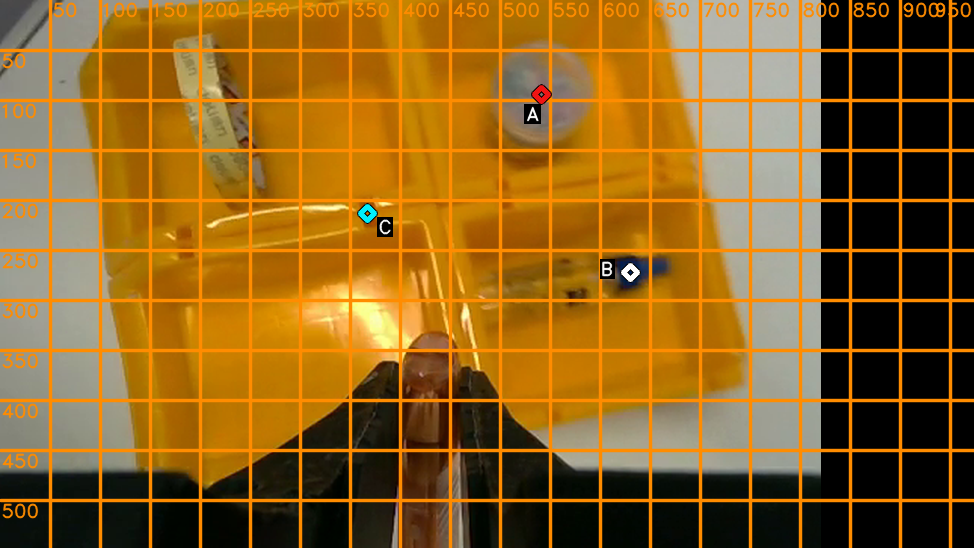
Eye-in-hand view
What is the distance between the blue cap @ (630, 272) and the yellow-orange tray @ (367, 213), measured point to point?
7 inches
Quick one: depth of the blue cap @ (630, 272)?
14 inches
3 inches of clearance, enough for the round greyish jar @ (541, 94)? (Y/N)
Y
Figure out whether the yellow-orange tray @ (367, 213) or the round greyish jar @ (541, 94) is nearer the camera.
The yellow-orange tray
